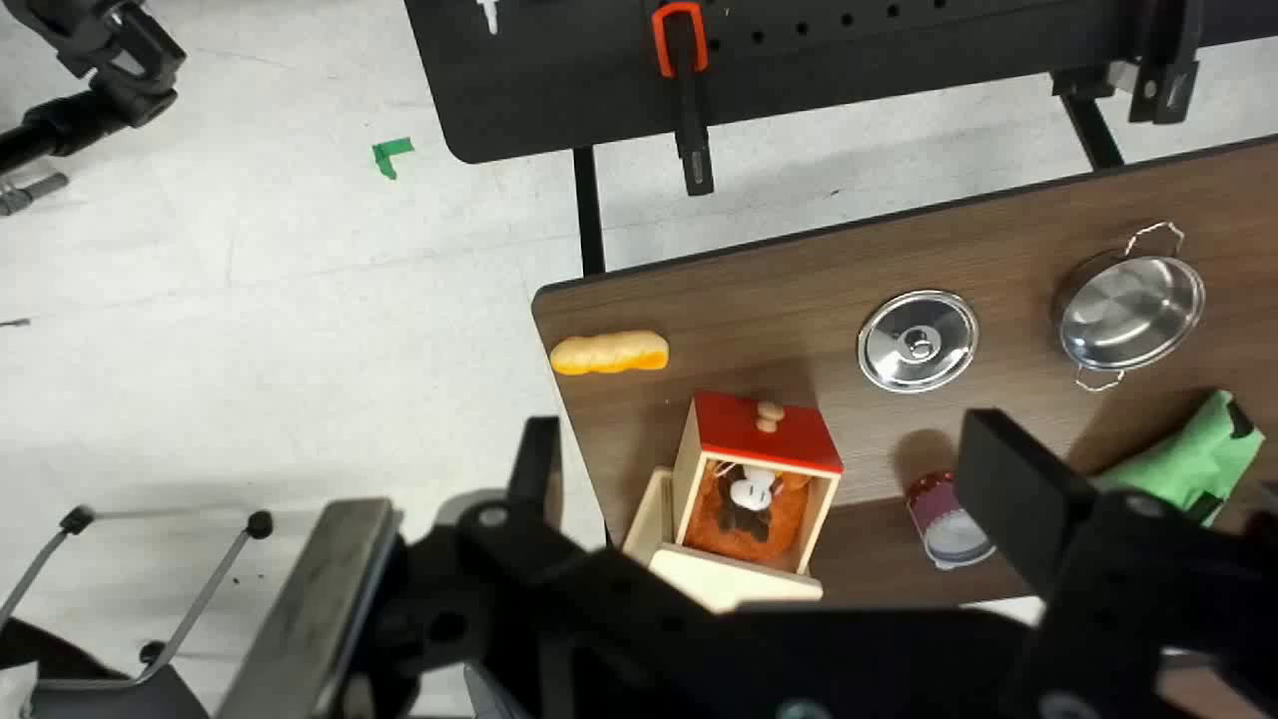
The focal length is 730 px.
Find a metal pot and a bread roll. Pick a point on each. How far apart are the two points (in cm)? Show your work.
Metal pot: at (1132, 311), depth ≈ 56.8 cm
Bread roll: at (608, 355), depth ≈ 62.1 cm
Difference across the image ≈ 41.0 cm
Depth difference = 62.1 − 56.8 = 5.3 cm
Straight-line distance = √(difference across the image² + depth difference²) = √(41.0² + 5.3²) = 41.3 cm
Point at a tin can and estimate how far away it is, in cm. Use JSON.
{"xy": [950, 525], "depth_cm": 62.9}
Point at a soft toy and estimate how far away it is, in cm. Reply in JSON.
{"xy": [752, 493], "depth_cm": 62.3}
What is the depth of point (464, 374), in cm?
156.6
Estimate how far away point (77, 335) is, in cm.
153.2
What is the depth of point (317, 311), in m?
1.49
